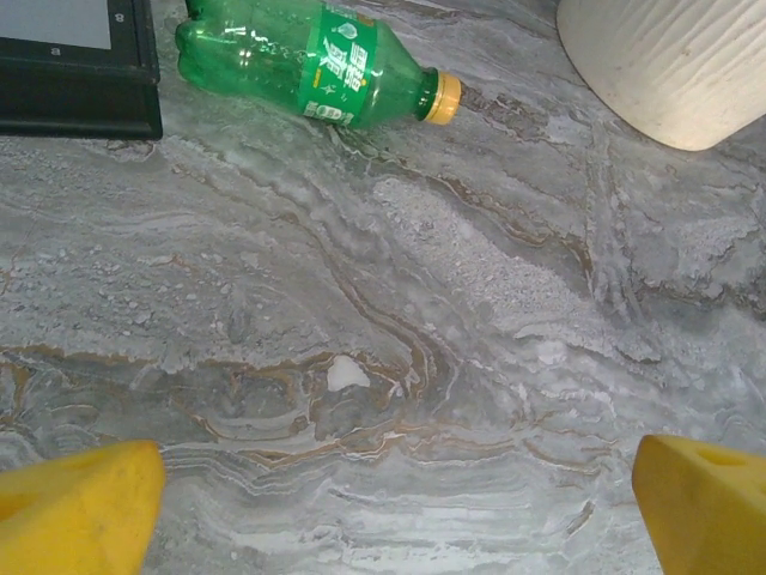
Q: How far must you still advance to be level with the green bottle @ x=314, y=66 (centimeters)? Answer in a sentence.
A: The forward distance from the fingertips along the approach axis to the green bottle @ x=314, y=66 is 20.1 centimeters.
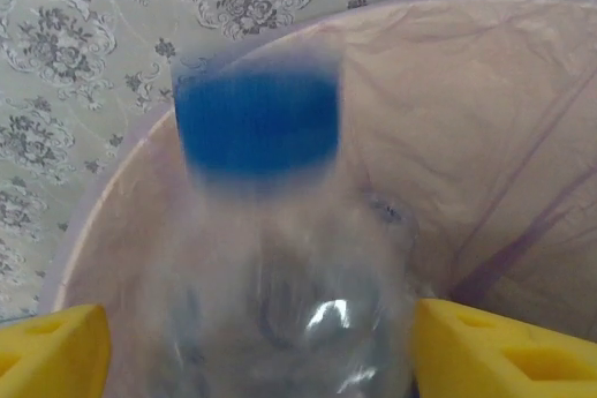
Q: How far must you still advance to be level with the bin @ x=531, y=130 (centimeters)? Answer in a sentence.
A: The forward distance from the fingertips along the approach axis to the bin @ x=531, y=130 is 14.5 centimeters.
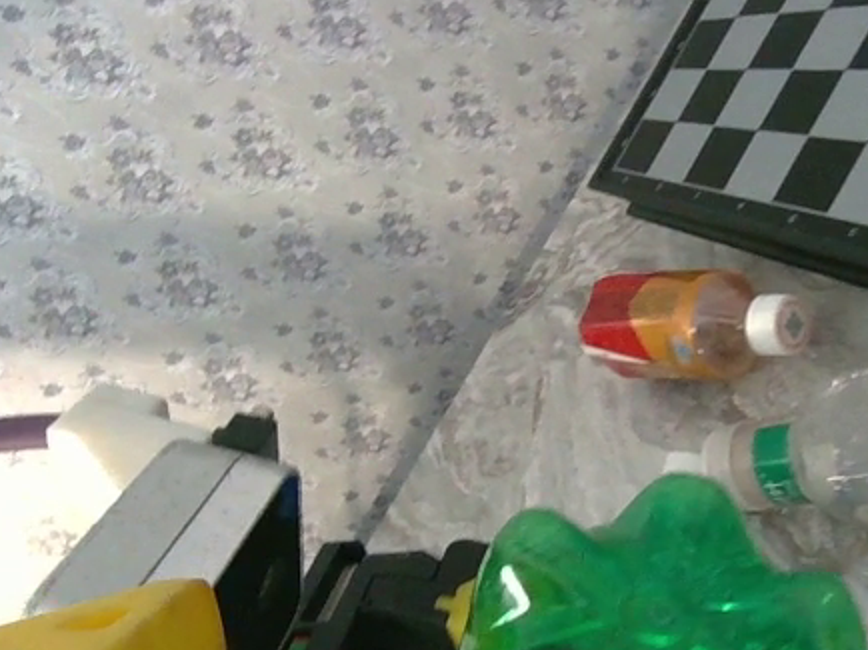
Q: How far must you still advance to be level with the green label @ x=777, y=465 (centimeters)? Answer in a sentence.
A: The forward distance from the fingertips along the approach axis to the green label @ x=777, y=465 is 20.1 centimeters.
